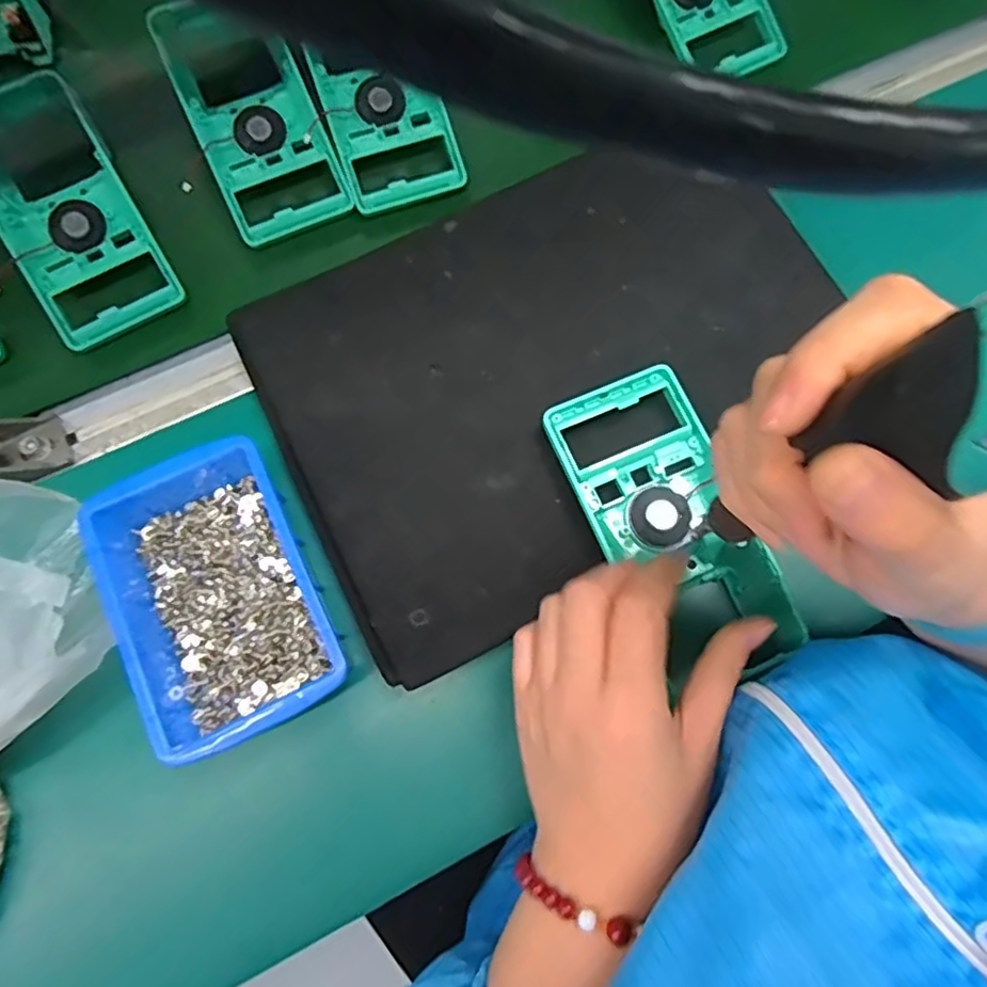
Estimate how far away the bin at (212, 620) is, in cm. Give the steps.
Edge pixels: (143, 470), (256, 736)
Actual span ≈ 15.9 cm
Span in pixels = √((256 - 143)² + (736 - 470)²) = 289 px
Focal length ≈ 670 px
Depth = focal length × actual span / span in pixels = 670 × 15.9 / 289 = 36.9 cm
